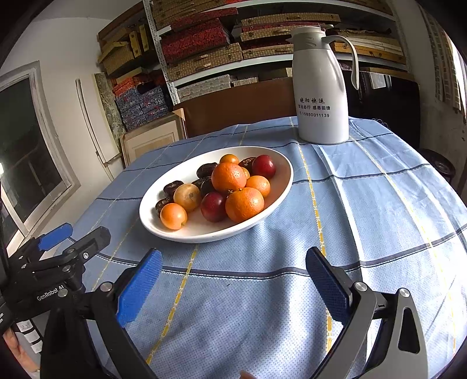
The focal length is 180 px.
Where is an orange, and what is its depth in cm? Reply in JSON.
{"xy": [245, 203], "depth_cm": 20.1}
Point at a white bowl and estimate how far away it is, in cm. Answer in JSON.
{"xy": [198, 229], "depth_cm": 23.6}
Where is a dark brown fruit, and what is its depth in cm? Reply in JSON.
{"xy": [206, 169], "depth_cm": 31.5}
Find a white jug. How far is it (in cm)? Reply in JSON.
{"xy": [318, 79], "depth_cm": 30.1}
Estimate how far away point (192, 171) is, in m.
0.378
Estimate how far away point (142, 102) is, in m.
1.220
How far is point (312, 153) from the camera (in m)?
0.358
